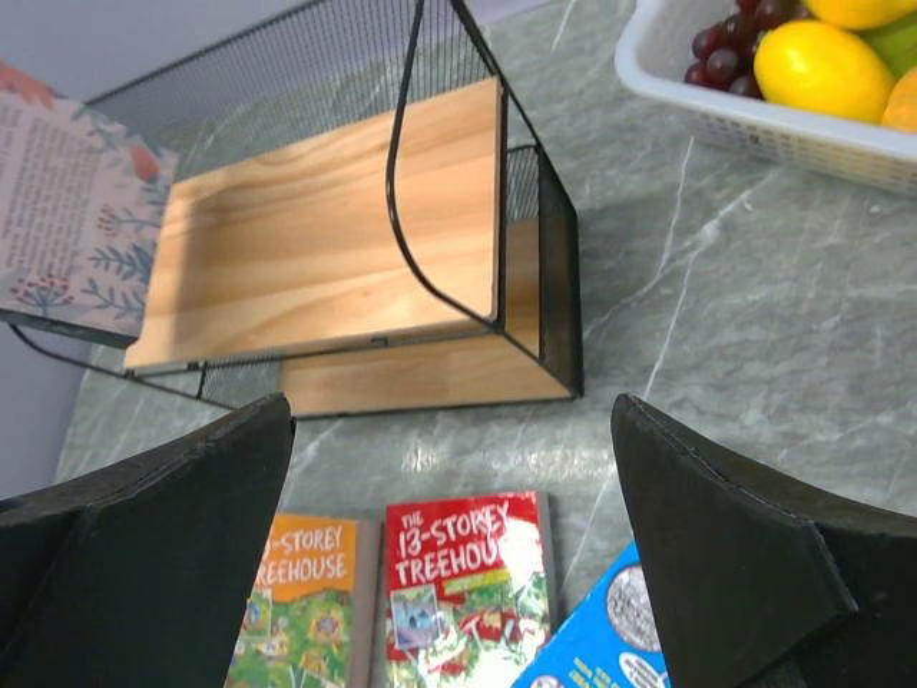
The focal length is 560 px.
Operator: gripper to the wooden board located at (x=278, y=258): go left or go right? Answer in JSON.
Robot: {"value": "left"}
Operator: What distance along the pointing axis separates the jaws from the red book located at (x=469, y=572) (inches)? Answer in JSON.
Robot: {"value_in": 1.9}
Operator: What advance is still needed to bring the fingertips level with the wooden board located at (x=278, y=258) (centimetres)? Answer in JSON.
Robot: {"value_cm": 18.8}
